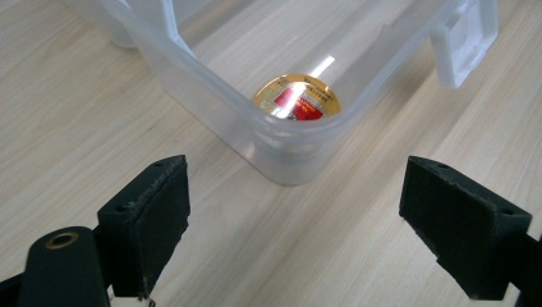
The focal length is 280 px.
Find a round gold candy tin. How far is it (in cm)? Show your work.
Location: (295, 97)
Endpoints: (255, 97), (336, 97)
Apparent size = 336 - 255 = 81 px
Actual size ~ 6.4 cm
Distance = focal length * actual size / apparent size = 280 * 6.4 / 81 = 22.1 cm
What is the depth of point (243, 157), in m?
0.226
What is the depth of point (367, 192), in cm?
21.5
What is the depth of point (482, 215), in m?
0.065
